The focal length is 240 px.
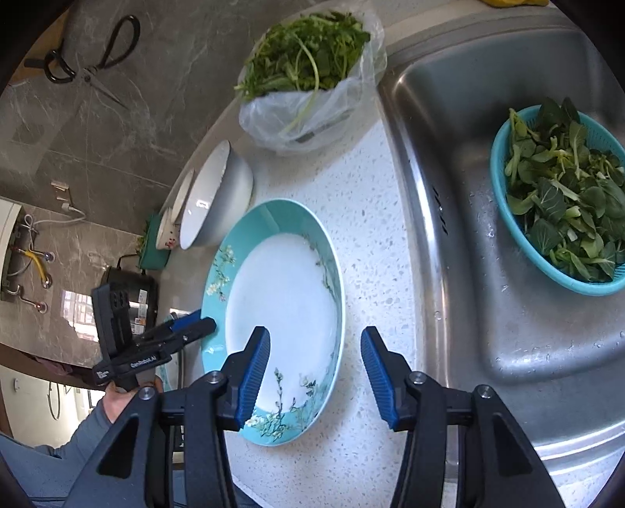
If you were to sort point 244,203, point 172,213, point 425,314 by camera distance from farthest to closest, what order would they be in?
point 172,213, point 244,203, point 425,314

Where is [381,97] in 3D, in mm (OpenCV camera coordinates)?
(67, -169, 182)

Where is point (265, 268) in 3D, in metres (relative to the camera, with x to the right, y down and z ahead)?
(-0.046, -0.002, 0.231)

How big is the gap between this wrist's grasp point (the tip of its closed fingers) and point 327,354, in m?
0.037

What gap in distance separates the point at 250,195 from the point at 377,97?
0.191m

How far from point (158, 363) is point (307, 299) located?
15.7cm

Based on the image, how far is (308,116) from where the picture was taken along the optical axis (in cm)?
17.3

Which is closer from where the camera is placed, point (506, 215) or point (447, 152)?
point (506, 215)

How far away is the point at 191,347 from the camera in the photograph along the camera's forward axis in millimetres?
356

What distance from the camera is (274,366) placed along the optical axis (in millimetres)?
193

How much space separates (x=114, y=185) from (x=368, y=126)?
0.730 meters

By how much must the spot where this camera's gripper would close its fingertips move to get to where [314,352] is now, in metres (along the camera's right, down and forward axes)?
(0.000, 0.023, 0.038)

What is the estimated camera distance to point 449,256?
0.534ft

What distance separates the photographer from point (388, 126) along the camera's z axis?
0.552 feet

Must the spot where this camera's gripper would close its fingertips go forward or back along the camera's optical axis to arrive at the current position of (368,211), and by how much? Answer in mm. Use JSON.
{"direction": "forward", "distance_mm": 33}

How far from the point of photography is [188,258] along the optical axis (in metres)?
0.463

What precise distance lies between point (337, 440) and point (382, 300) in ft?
0.336

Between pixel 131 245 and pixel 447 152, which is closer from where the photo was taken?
pixel 447 152

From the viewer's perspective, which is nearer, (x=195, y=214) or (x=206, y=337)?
(x=206, y=337)

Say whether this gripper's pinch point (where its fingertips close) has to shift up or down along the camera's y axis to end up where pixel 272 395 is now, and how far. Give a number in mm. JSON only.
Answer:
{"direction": "down", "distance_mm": 72}

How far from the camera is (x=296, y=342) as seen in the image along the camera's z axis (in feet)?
0.599

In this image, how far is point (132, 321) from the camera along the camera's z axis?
1.923 ft

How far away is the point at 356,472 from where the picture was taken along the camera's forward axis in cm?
11.7

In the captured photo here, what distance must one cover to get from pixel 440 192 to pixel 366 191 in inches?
3.60

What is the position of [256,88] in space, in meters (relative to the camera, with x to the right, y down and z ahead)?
(-0.057, -0.183, 0.185)

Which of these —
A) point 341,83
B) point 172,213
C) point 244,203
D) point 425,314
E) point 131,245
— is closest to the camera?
point 425,314

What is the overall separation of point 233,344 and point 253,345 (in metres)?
0.170
